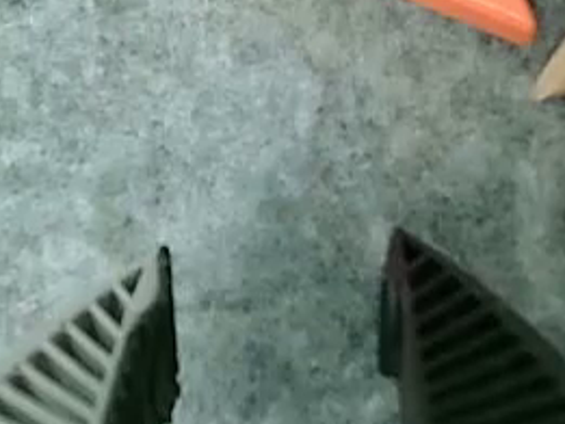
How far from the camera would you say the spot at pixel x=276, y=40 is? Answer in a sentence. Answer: The distance between the lens and the spot at pixel x=276, y=40 is 0.143 metres.
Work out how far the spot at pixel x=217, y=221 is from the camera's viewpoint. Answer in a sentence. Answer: Measured from the camera, the spot at pixel x=217, y=221 is 0.141 metres away.
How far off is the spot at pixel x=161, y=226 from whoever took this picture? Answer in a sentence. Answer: The depth of the spot at pixel x=161, y=226 is 0.142 metres.
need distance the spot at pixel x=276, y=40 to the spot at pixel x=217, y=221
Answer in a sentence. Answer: As the crow flies, the spot at pixel x=276, y=40 to the spot at pixel x=217, y=221 is 0.028 metres.
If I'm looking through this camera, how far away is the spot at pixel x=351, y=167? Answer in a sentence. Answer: The distance from the camera to the spot at pixel x=351, y=167 comes out to 0.140 metres.
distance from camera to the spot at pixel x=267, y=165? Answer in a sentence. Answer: The spot at pixel x=267, y=165 sits 0.142 metres from the camera.
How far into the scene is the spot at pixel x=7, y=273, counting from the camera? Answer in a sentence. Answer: In this image, the depth of the spot at pixel x=7, y=273 is roughly 0.144 metres.
